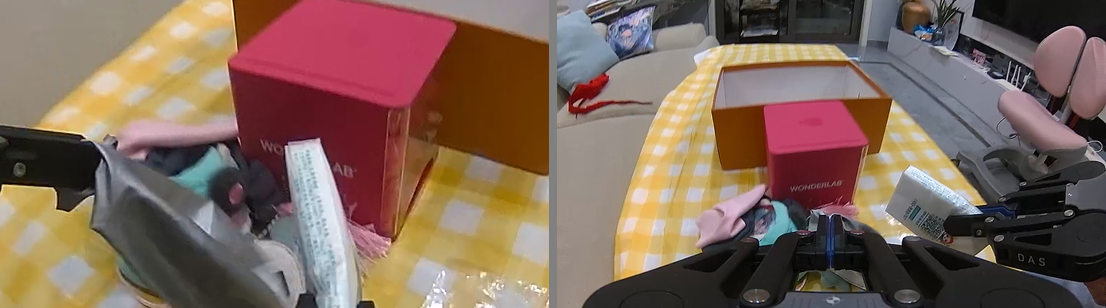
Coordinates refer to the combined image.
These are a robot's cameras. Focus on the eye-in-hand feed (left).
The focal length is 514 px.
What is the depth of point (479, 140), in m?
0.404
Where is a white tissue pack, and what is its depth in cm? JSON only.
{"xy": [322, 222], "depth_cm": 14.9}
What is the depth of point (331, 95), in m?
0.284
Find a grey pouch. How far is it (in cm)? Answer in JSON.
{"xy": [182, 249], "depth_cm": 16.5}
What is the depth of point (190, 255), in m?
0.165
